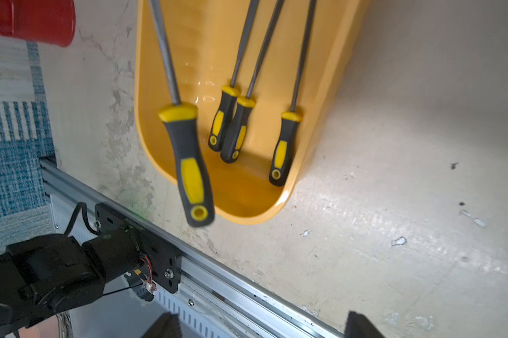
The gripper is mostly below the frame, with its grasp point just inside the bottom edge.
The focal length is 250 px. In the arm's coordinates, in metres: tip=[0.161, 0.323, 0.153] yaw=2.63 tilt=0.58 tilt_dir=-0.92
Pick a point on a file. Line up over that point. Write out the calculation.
File: at (186, 151)
Where the gripper would land: (351, 213)
Gap right in the image ≈ -0.052 m
Gap up in the image ≈ 0.058 m
Image right, in the arm's axes = (cos(yaw), sin(yaw)) = (cos(2.63), sin(2.63)) = (-0.872, 0.490)
Image up, in the arm's axes = (-sin(yaw), cos(yaw)) = (-0.490, -0.872)
Move = gap right * image right + gap up * image up = -0.052 * (-0.872, 0.490) + 0.058 * (-0.490, -0.872) = (0.017, -0.076) m
Target = tip + move = (0.161, 0.323) + (0.017, -0.076) = (0.178, 0.247) m
Distance to move = sqrt(0.017^2 + (-0.076)^2) = 0.078 m
Lined up already (within 0.02 m)? 0.078 >= 0.02, so no
